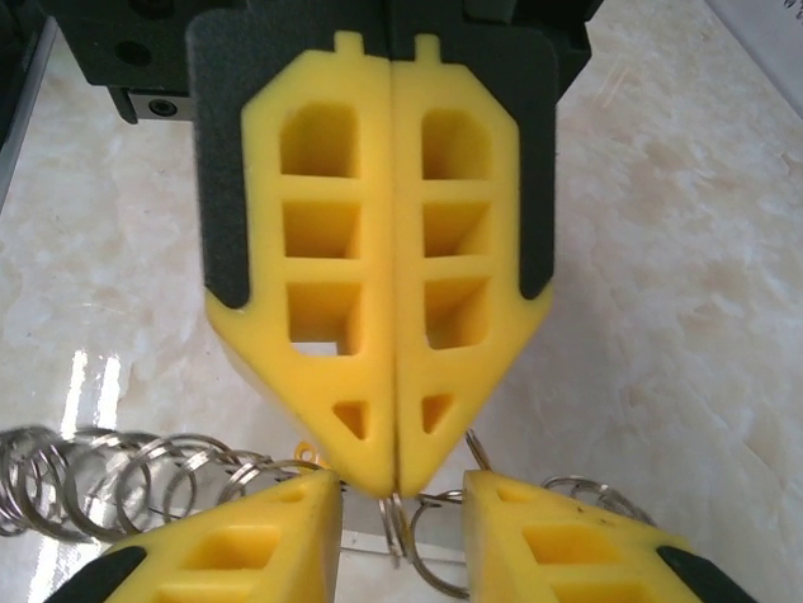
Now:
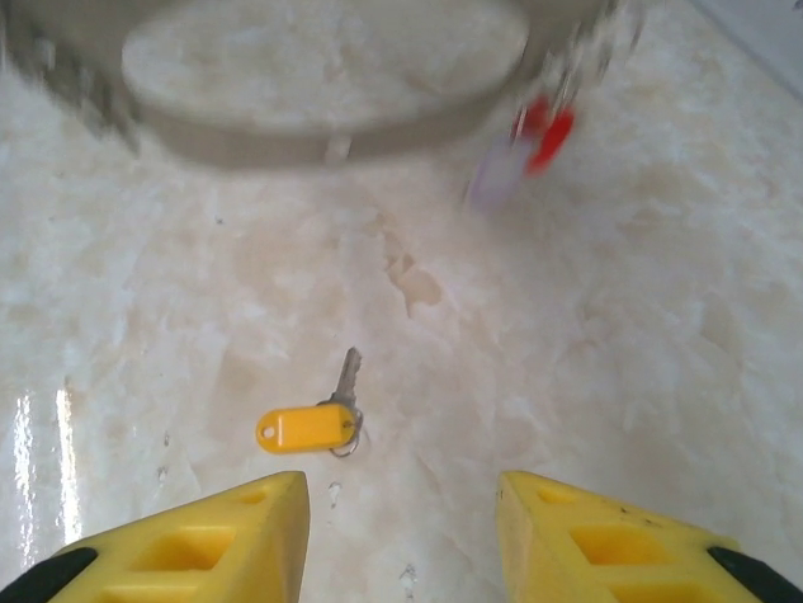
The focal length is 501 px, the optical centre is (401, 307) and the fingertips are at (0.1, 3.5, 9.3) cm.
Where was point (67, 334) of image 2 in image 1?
[141, 323]
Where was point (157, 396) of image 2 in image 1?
[211, 398]
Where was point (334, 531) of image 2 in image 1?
[353, 568]
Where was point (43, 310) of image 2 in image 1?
[124, 297]
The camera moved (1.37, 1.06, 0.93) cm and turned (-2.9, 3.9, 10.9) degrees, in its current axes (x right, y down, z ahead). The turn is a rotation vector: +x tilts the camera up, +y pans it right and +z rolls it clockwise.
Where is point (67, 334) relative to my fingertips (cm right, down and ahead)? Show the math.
In image 1: (141, 323)
Lens distortion: small
Corrected for the turn = (141, 323) rotated by (2.9, -3.9, -10.9) degrees = (103, 352)
Disparity in x = 103 - 67 = 36 px
Pixels from centre = 103 - 401 = -298 px
Depth = (focal length · move right - pixels from centre · move ahead) / disparity = (501 · 1.37 - (-298) · 0.93) / 36 = (686.37 - (-277.14)) / 36 = 963.51 / 36 = 26.8 cm
Right of the camera ≈ -18.1 cm
Down from the camera ≈ 1.5 cm
Offset = (right, down, depth) - fingertips = (-18.1, 1.5, 26.8) - (0.1, 3.5, 9.3) = (-18.2, -2.0, 17.5) cm
If I closed now, would that point be between the fingertips? no
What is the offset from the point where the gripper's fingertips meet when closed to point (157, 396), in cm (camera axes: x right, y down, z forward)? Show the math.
In image 1: (211, 398)
Lens distortion: small
Corrected for the turn = (211, 398) rotated by (2.9, -3.9, -10.9) degrees = (192, 412)
Disparity in x = 192 - 157 = 35 px
Pixels from centre = 192 - 401 = -209 px
Depth = (focal length · move right - pixels from centre · move ahead) / disparity = (501 · 1.37 - (-209) · 0.93) / 35 = (686.37 - (-194.37)) / 35 = 880.74 / 35 = 25.2 cm
Right of the camera = (x - centre x) · depth / focal length = (157 - 401) · 25.2 / 501 = -12.3 cm
Down from the camera = (y - centre y) · depth / focal length = (396 - 307) · 25.2 / 501 = 4.5 cm
Offset = (right, down, depth) - fingertips = (-12.3, 4.5, 25.2) - (0.1, 3.5, 9.3) = (-12.4, 1.0, 15.9) cm
If I closed now, would that point be between the fingertips? no
